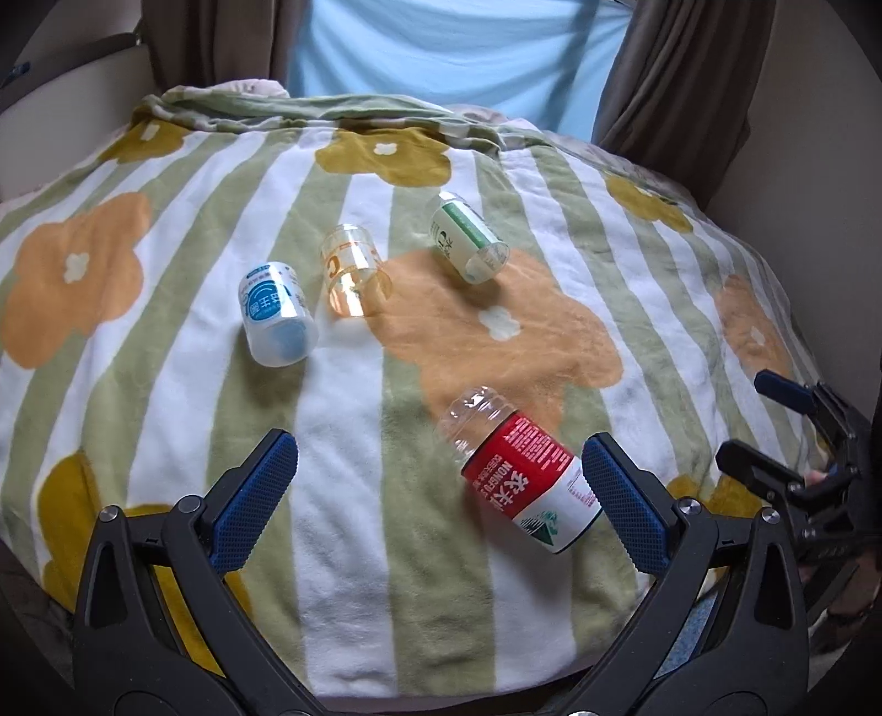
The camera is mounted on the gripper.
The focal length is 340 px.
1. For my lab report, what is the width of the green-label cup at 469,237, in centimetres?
roughly 5.9 centimetres
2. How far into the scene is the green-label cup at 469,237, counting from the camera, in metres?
roughly 0.351 metres
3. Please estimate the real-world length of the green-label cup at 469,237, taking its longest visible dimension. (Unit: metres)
roughly 0.105 metres
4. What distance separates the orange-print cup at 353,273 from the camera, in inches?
roughly 11.4 inches
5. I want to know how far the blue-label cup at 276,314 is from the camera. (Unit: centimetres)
roughly 23.6 centimetres
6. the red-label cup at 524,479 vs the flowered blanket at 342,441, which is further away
the flowered blanket
